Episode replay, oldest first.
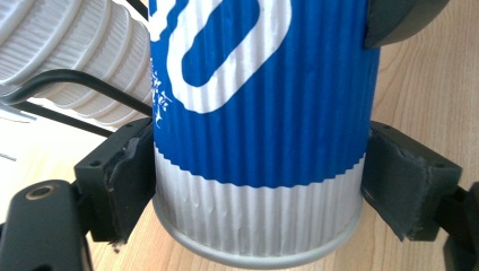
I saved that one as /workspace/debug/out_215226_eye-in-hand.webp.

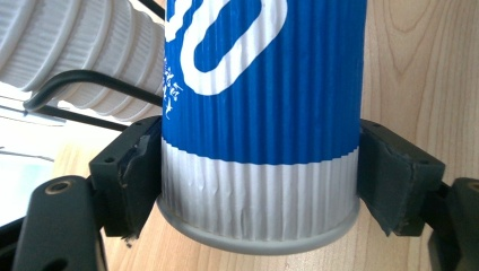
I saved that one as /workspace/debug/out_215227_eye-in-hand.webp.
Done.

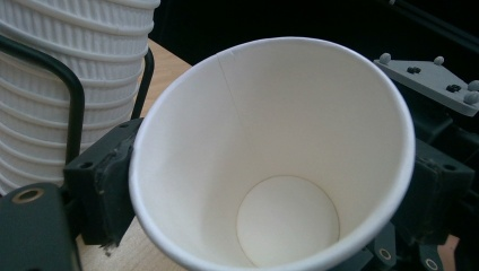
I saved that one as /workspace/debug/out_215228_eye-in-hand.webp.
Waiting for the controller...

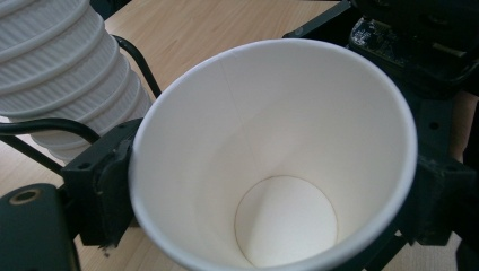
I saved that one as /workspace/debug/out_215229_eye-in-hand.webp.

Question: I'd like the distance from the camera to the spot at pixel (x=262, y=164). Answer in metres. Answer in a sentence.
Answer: The spot at pixel (x=262, y=164) lies at roughly 0.119 m from the camera.

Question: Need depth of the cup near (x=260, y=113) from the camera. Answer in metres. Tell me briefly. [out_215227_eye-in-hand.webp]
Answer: The scene depth at the cup near (x=260, y=113) is 0.054 m.

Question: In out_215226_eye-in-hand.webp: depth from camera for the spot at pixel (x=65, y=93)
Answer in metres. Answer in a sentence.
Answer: The distance from the camera to the spot at pixel (x=65, y=93) is 0.138 m.

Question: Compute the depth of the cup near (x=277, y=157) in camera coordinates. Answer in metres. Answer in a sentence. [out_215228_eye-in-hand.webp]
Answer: Measured from the camera, the cup near (x=277, y=157) is 0.121 m away.

